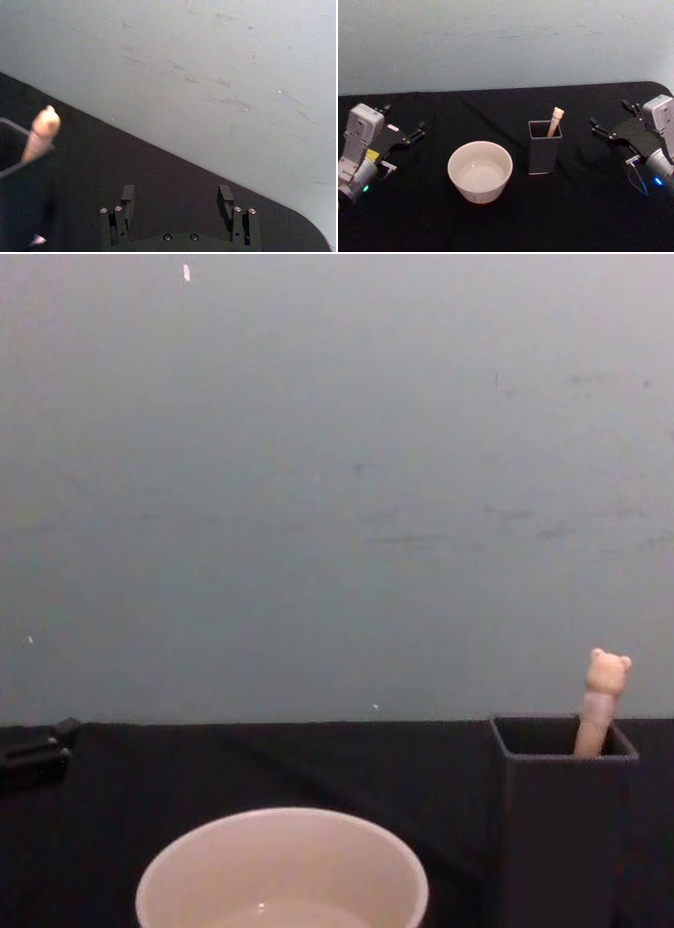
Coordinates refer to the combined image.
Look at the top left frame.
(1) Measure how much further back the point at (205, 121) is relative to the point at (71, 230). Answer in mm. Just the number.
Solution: 162
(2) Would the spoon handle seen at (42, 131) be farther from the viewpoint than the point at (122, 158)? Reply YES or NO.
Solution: NO
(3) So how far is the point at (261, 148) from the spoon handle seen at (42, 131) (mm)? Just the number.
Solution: 372
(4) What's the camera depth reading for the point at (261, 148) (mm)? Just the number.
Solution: 400
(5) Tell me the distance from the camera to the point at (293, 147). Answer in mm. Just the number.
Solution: 380
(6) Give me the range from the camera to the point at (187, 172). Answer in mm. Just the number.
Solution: 411
